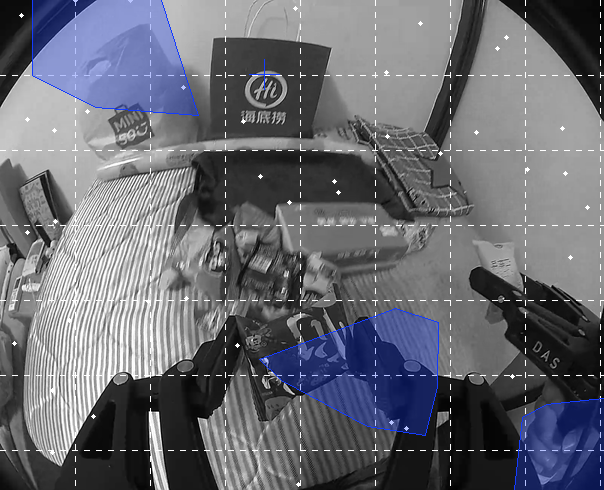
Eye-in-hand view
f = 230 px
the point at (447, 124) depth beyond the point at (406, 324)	29.6 cm
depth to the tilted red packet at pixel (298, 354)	9.0 cm
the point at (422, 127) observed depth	62.1 cm
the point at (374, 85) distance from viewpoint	49.0 cm
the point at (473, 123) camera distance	46.2 cm
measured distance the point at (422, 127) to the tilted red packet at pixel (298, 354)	85.3 cm
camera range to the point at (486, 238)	52.2 cm
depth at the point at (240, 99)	37.6 cm
